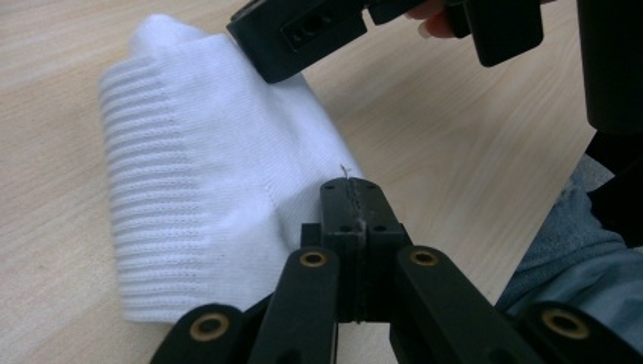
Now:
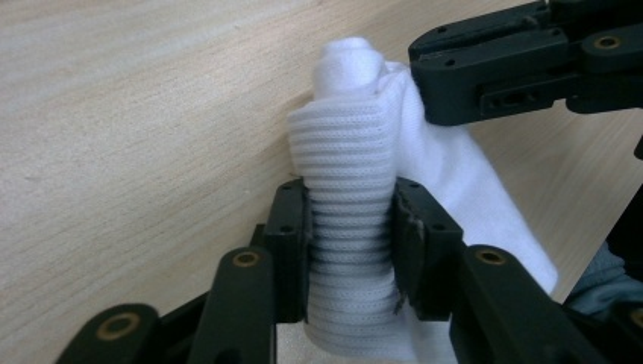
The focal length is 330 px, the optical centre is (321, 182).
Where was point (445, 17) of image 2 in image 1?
hidden
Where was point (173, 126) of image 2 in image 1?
[15, 147]
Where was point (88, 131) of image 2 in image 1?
out of view
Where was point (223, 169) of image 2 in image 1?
[68, 180]
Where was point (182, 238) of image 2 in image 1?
[15, 248]
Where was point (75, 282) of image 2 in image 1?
out of view
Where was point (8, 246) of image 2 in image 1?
out of view
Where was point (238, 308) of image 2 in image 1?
on the gripper
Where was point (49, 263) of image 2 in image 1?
out of view
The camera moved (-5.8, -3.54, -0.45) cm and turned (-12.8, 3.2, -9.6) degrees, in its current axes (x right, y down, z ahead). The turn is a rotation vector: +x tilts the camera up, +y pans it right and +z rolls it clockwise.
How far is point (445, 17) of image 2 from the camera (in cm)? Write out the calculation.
Match in image 1: hidden, so can't triangulate
Estimated depth ≈ 15.7 cm
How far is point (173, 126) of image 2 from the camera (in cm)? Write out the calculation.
Match in image 1: (15, 147)
Lens distortion: small
With the camera's turn undone = (15, 147) rotated by (12.8, -3.2, 9.6) degrees = (-27, 5)
Parallax in x = -27 - 173 = -200 px
Pixels from centre = -27 - 321 = -348 px
Depth = (focal length * move right - pixels from centre * move ahead) / parallax = (330 * (-5.8) - (-348) * (-0.45)) / (-200) = (-1914 - 156.6) / (-200) = -2070.6 / (-200) = 10.4 cm
